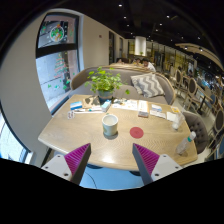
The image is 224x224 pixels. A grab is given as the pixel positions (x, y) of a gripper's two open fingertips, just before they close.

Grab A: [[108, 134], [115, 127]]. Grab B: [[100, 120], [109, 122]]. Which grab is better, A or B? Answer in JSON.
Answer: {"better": "B", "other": "finger_hits_object"}

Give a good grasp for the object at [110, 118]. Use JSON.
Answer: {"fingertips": [[101, 124], [118, 126]]}

